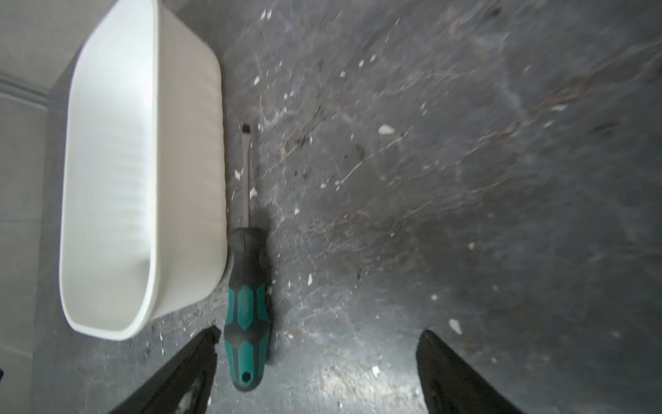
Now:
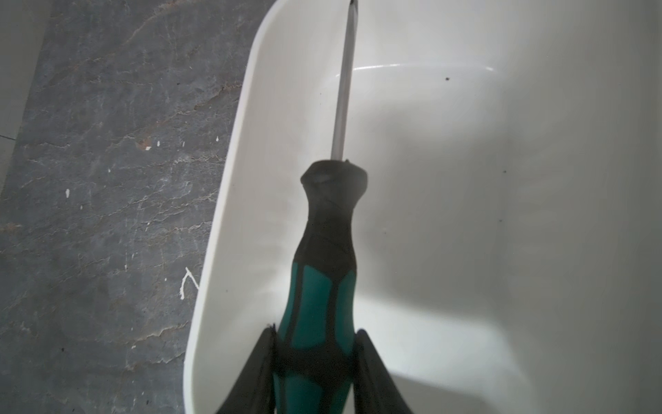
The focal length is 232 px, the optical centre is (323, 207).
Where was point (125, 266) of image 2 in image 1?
hidden
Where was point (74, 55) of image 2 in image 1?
[59, 152]
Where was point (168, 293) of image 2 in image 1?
hidden
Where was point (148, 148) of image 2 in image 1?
hidden
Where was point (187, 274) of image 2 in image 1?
hidden
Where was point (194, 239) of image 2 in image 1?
hidden
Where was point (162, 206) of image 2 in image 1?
hidden
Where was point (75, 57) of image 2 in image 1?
[60, 153]
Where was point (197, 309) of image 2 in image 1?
[62, 239]
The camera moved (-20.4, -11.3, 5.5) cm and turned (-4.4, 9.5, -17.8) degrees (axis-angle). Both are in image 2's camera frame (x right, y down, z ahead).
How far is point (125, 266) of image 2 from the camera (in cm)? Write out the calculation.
Match in image 1: hidden, so can't triangulate
Estimated depth ≈ 22.3 cm
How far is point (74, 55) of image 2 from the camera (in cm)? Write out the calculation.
Match in image 1: (59, 152)
Lens distortion: small, but non-square pixels can throw off triangulation
Estimated depth ≈ 29.4 cm
